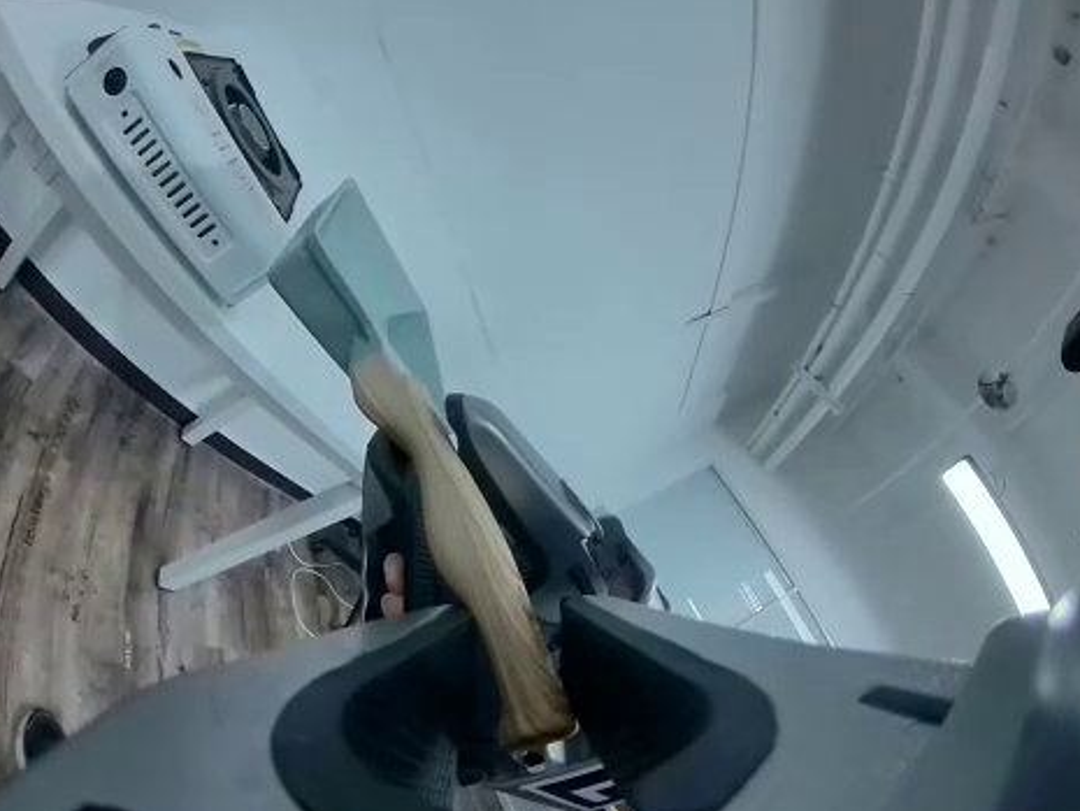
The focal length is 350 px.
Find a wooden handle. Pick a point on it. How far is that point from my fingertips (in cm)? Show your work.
Where the fingertips would meet: pixel (535, 593), depth: about 11.0 cm
Wooden handle: pixel (465, 540), depth: about 10.3 cm
Ahead = object depth - fingertip depth = 10.3 - 11.0 = -0.7 cm
Right of the fingertips: about -2.2 cm
Down from the fingertips: about -2.1 cm
Straight-line distance = sqrt(ahead^2 + right^2 + down^2) = sqrt((-0.7)^2 + (-2.2)^2 + (-2.1)^2) = 3.1 cm
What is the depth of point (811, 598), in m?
1.86
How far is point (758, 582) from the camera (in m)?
2.05
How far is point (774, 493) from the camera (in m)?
2.28
